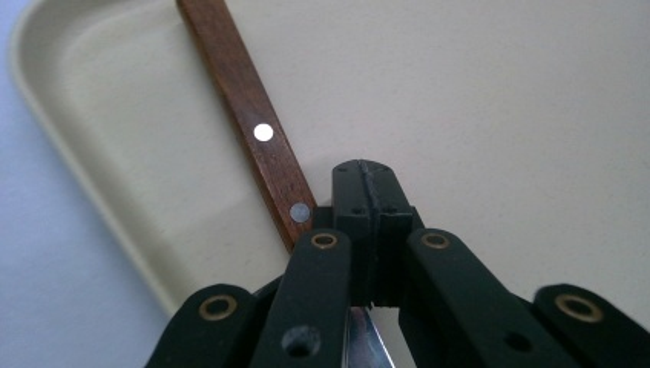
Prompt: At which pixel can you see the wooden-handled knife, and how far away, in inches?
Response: [250, 115], 3.8 inches

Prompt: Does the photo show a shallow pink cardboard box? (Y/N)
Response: N.

